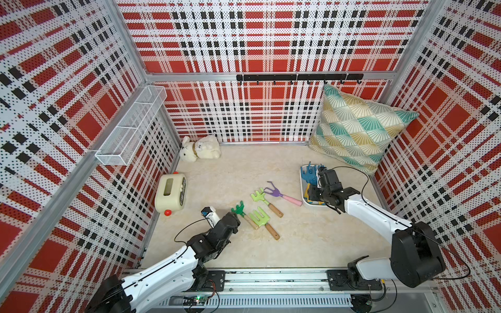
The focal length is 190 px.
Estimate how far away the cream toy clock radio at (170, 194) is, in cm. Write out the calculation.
Real size ≈ 20.7 cm
Endpoints: (170, 173), (170, 214)
Size in pixels = 214 − 173 = 41 px
Depth = focal length × real size ÷ size in pixels = 190 × 20.7 ÷ 41 = 95.9 cm
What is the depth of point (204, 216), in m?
0.74
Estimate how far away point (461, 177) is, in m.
0.64
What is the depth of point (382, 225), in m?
0.49
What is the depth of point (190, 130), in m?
1.21
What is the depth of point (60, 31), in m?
0.55
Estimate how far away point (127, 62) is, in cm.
82.1
